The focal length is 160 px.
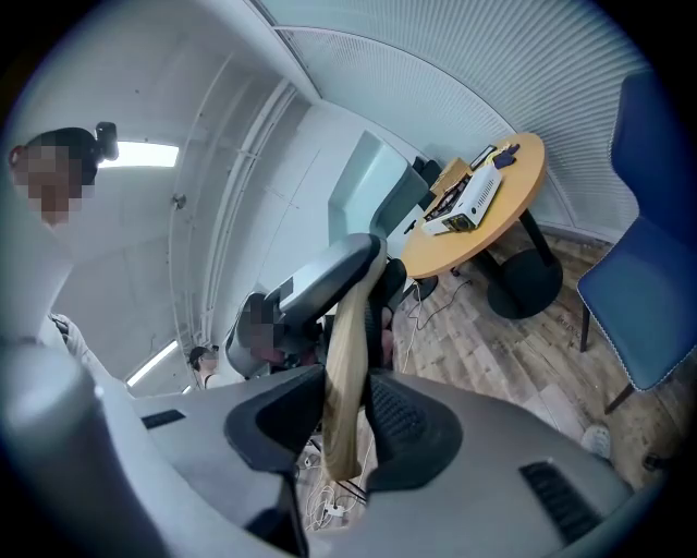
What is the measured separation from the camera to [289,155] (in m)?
1.758

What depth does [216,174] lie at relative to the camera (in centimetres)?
169.7

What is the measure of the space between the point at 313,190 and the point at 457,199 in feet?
6.063

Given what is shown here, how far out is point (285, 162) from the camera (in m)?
1.799

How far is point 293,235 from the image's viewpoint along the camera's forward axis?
7.003 feet

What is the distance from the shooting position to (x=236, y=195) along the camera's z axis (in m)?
1.672

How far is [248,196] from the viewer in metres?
2.003

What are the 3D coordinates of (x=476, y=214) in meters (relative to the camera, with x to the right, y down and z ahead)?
(0.387, -0.205, 0.404)

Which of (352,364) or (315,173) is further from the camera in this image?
(315,173)

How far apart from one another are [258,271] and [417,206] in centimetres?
242.5

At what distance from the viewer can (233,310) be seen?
2.789 meters

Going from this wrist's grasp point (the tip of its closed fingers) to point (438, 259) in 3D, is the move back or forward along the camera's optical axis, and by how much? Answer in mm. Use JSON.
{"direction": "forward", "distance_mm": 440}

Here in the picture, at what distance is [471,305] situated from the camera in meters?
1.083

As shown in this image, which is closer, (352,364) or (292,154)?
(352,364)

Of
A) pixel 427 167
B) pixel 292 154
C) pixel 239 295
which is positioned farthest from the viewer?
pixel 239 295

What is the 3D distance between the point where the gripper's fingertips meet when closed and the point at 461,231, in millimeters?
603

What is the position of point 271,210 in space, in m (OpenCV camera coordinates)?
(-1.056, -0.978, 2.050)

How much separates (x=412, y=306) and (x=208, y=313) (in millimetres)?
3412

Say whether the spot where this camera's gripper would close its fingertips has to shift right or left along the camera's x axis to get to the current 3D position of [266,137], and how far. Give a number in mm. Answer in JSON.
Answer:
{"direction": "left", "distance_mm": 941}

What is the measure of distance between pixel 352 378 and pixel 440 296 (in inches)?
67.00

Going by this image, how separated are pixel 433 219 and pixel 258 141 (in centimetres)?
206.5

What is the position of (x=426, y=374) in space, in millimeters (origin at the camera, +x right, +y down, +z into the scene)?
(573, 681, 1054)

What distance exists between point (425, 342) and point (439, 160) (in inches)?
68.01

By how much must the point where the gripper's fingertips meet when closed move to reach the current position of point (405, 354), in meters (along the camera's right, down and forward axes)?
(0.543, 0.630, 1.317)

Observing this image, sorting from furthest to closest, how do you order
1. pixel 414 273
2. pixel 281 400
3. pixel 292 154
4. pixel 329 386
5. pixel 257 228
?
pixel 257 228, pixel 292 154, pixel 414 273, pixel 329 386, pixel 281 400

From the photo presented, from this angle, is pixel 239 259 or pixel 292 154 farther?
pixel 239 259

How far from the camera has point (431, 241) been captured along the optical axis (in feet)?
2.294
